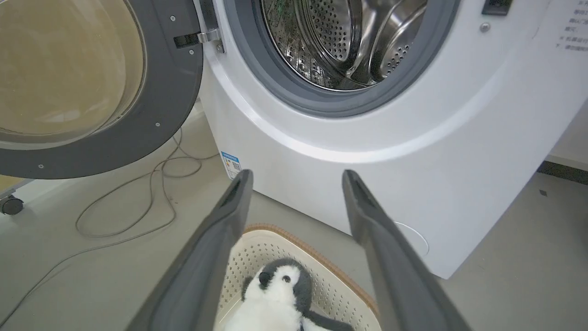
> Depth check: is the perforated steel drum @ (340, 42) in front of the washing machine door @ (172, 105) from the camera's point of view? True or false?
false
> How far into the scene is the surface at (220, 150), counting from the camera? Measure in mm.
About 631mm from the camera.
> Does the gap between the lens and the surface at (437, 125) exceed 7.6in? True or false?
true
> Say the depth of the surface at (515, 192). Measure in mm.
Around 273mm.
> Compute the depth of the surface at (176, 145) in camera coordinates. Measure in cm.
The camera is 96.5cm from the surface at (176, 145).
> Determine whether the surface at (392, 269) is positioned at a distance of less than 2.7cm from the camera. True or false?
false
